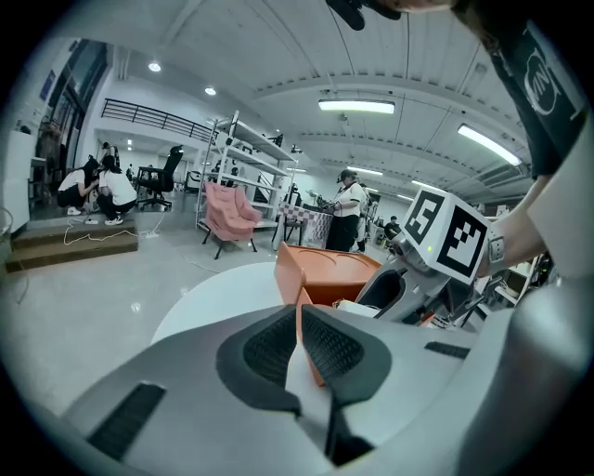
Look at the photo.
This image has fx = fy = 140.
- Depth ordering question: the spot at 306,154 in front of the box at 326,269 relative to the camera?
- nope
